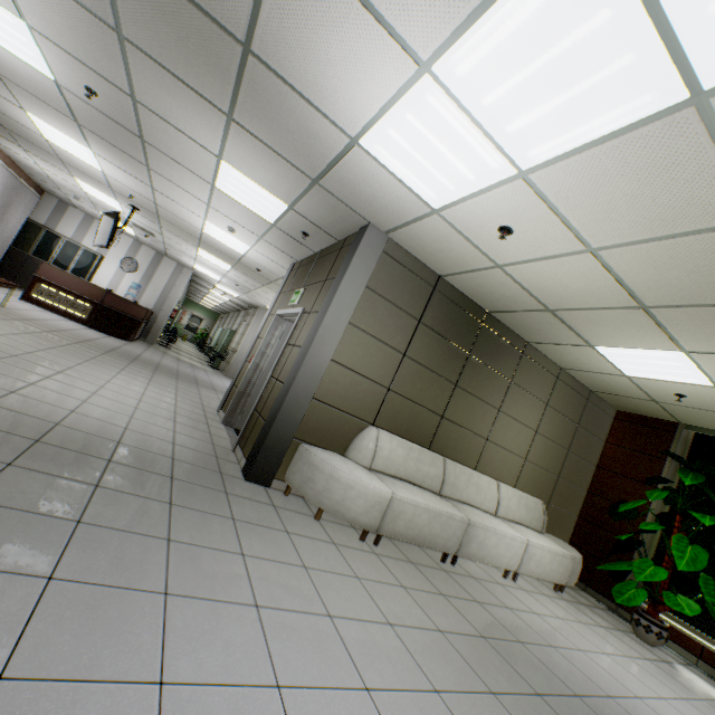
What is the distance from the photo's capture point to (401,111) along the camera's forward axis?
2564mm

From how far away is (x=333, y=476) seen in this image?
3.71 metres

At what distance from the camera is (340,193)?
3.98 metres

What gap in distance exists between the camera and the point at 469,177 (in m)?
2.88

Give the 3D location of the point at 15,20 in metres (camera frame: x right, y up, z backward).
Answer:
(-3.44, 3.38, -3.59)

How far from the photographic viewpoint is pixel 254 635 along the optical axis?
1.80 metres

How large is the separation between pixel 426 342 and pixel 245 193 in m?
3.31

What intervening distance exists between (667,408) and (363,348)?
5.15 meters

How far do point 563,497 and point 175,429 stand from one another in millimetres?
6584

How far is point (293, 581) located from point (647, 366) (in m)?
4.98

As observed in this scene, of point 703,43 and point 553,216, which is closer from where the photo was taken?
point 703,43

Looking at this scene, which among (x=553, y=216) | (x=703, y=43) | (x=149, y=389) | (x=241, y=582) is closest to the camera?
(x=703, y=43)

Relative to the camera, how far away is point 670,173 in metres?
2.13

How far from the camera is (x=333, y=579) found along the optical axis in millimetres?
2701

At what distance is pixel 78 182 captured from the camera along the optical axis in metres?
8.79

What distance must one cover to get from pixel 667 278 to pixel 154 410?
593cm

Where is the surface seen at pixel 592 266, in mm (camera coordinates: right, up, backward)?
(2139, 828, -3252)

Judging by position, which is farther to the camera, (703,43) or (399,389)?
(399,389)

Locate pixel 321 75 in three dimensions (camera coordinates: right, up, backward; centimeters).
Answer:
(-26, 203, -258)

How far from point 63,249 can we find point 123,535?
13848 millimetres

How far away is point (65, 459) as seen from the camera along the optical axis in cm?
262

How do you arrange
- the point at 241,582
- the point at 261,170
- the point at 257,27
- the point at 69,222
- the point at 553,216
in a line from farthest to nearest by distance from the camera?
the point at 69,222 → the point at 261,170 → the point at 553,216 → the point at 257,27 → the point at 241,582

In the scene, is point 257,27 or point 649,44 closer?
point 649,44
